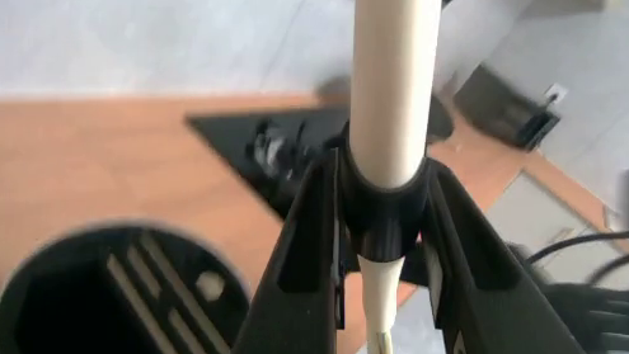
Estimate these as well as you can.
Prompt: What's the range from the camera to the spot at pixel (238, 4)?
Response: Roughly 0.762m.

Prompt: Could you estimate how far the spot at pixel (228, 209) is from the camera?
Response: It's about 0.665m away.

Prompt: Camera distance of the spot at pixel (153, 95)?
Response: That's 0.808m.

Prompt: Estimate the distance between the camera and the spot at pixel (144, 75).
Response: Looks like 0.757m.

Prompt: Along the viewing direction, how far away is the spot at pixel (214, 274)?
Response: About 0.298m from the camera.

